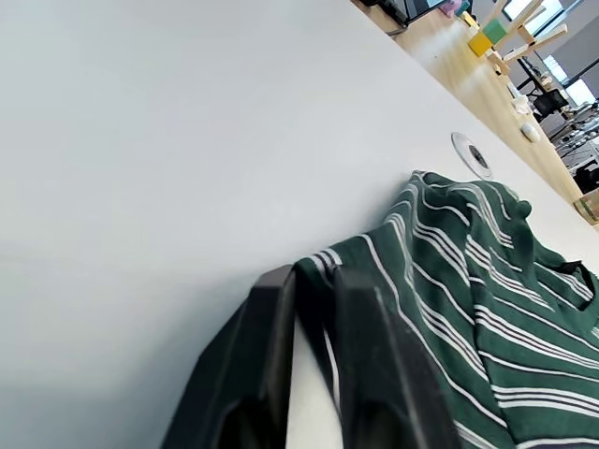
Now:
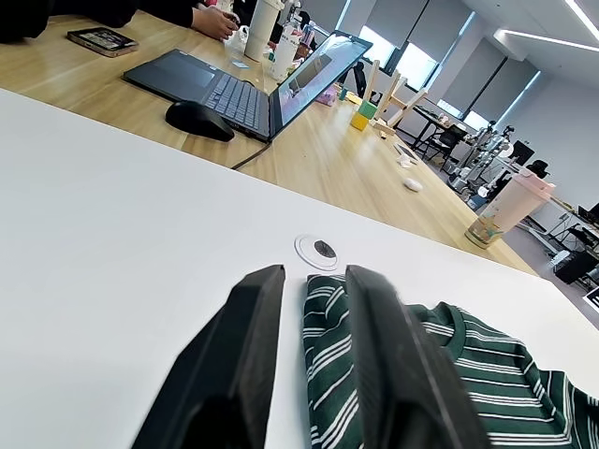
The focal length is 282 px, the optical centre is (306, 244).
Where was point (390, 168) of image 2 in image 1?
[507, 107]
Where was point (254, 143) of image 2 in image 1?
[390, 20]
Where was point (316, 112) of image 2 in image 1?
[439, 19]
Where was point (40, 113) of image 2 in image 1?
out of view
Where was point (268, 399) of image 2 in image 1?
on the gripper
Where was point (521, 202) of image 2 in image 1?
out of view
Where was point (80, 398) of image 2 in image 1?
[290, 206]
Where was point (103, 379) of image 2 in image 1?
[307, 196]
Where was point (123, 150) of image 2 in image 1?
out of view
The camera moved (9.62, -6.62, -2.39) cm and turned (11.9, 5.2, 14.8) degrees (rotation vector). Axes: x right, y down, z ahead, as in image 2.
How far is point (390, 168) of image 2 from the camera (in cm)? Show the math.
Same point in image 1: (507, 107)
Lens distortion: small
Without the rotation = (507, 107) rotated by (-11.9, -5.2, -14.8) degrees = (428, 142)
Shift in x = 428 − 390 = 38 px
Pixels from centre = 428 − 306 = 122 px
Depth = (focal length × move right − pixels from centre × move ahead) / shift = (282 × 9.62 − 122 × (-2.39)) / 38 = (2712.84 − (-291.58)) / 38 = 3004.42 / 38 = 79.1 cm
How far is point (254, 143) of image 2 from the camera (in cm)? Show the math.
Same point in image 1: (390, 20)
Lens distortion: small
Without the rotation = (390, 20) rotated by (-11.9, -5.2, -14.8) degrees = (310, 96)
Shift in x = 310 − 254 = 56 px
Pixels from centre = 310 − 306 = 4 px
Depth = (focal length × move right − pixels from centre × move ahead) / shift = (282 × 9.62 − 4 × (-2.39)) / 56 = (2712.84 − (-9.56)) / 56 = 2722.4 / 56 = 48.6 cm
